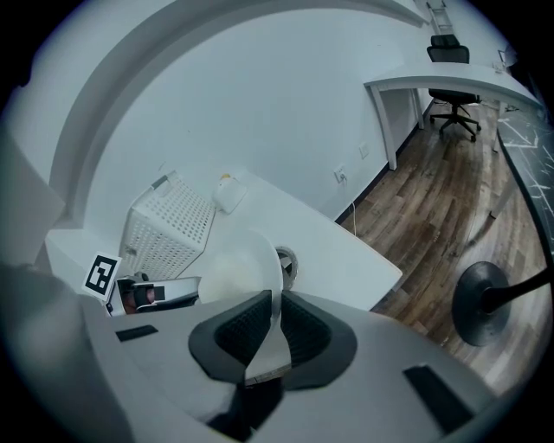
**Question:** how far away is the spot at 319,231 from the camera in this shot
In mm, please.
**Answer:** About 149 millimeters

**Question:** Say the depth of the spot at 289,122. In mm, please.
**Answer:** About 497 millimeters

**Question:** Does the spot at 196,221 or the spot at 381,197 sit farther from the camera?
**Answer:** The spot at 381,197

**Question:** Tell me: the spot at 203,263 or the spot at 393,257, which is nearer the camera?
**Answer:** The spot at 203,263

**Question:** Determine the distance from the spot at 319,231 to the spot at 203,263. In mm, please.
**Answer:** About 292 millimeters

**Question:** What distance separates the spot at 318,185 from the camera? In mm, please.
**Answer:** About 715 millimeters

